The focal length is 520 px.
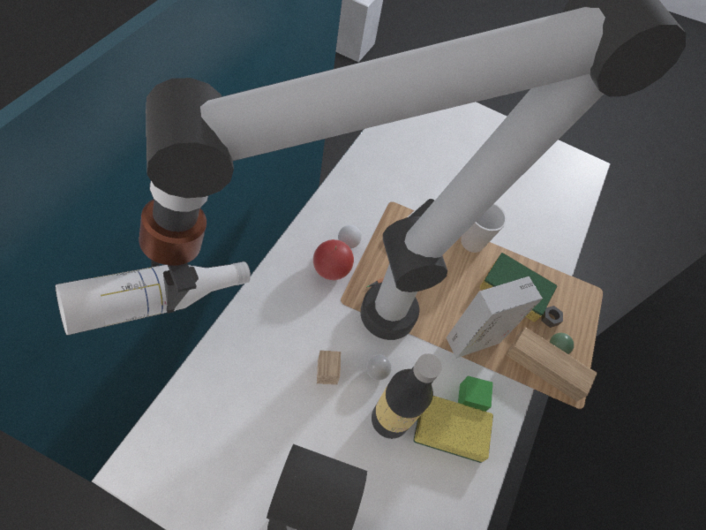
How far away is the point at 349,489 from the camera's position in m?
0.428

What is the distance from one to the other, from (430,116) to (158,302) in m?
0.773

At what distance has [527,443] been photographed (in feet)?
5.601

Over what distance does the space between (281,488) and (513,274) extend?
63.8 cm

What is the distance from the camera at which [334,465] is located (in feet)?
1.462

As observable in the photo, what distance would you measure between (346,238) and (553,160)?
54.2cm

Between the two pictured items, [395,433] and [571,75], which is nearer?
[571,75]

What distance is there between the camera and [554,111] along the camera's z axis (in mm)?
502

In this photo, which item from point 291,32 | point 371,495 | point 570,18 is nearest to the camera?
point 570,18

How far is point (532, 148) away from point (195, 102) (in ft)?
1.094

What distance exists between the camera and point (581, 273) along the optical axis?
2101 millimetres

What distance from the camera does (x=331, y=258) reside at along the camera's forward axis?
0.867 m

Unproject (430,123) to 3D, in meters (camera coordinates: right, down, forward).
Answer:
(0.172, -0.315, 1.161)

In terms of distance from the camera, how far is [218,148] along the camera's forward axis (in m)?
0.445

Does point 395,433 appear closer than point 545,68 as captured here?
No

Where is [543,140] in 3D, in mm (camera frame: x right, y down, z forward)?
(192, -126, 527)

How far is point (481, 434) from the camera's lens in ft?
2.562

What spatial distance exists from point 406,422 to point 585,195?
68.5 centimetres

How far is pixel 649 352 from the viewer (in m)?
1.258

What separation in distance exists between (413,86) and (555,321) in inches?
24.13

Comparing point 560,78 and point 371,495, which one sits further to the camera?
point 371,495

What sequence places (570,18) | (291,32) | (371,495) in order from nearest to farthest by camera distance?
(570,18) < (371,495) < (291,32)

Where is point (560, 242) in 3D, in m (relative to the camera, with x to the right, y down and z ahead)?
(0.412, -0.045, 1.033)
